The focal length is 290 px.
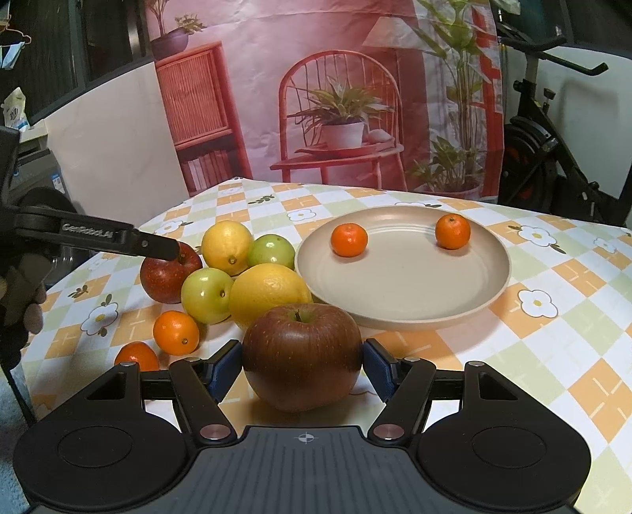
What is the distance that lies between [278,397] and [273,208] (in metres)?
0.377

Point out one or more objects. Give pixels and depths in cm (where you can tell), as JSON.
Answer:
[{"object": "checked floral tablecloth", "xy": [553, 356]}, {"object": "round beige plate", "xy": [403, 312]}, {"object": "dark red apple", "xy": [303, 356], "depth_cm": 11.9}]

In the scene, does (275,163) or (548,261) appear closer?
(548,261)

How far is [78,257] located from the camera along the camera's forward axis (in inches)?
38.76

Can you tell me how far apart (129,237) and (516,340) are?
0.931 ft

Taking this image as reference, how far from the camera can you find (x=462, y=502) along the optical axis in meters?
0.034

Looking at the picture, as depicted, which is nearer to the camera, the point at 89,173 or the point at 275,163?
the point at 275,163

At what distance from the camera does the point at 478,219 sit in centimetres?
33.5

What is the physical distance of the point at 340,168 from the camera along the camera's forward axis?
927mm

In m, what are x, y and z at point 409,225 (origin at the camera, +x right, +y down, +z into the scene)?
(0.123, -0.058, 0.319)

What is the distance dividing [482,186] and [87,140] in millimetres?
1704

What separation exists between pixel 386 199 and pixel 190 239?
29.9cm

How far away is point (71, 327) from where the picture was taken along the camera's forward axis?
0.274m

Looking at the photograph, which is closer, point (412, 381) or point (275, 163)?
point (412, 381)

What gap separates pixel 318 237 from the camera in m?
0.305

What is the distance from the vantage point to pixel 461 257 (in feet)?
0.857

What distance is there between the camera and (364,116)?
0.842m

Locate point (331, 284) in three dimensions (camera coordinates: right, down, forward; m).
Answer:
(0.026, 0.007, 0.263)
